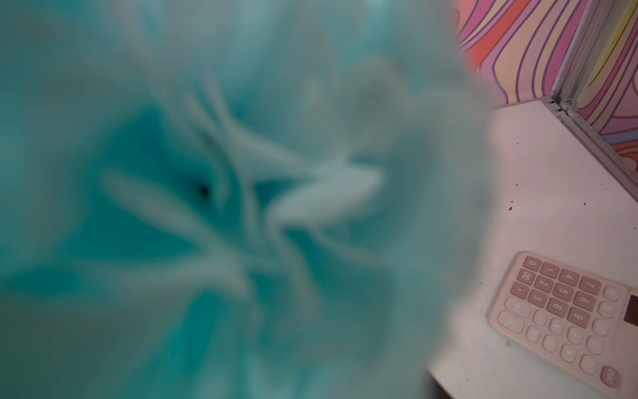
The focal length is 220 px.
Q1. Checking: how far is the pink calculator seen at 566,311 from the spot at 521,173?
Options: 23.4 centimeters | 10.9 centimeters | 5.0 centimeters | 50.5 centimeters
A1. 23.4 centimeters

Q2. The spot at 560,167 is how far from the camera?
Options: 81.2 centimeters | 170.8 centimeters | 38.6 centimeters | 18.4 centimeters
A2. 38.6 centimeters

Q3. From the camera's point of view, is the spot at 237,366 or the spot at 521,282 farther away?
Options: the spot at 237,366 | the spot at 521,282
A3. the spot at 521,282

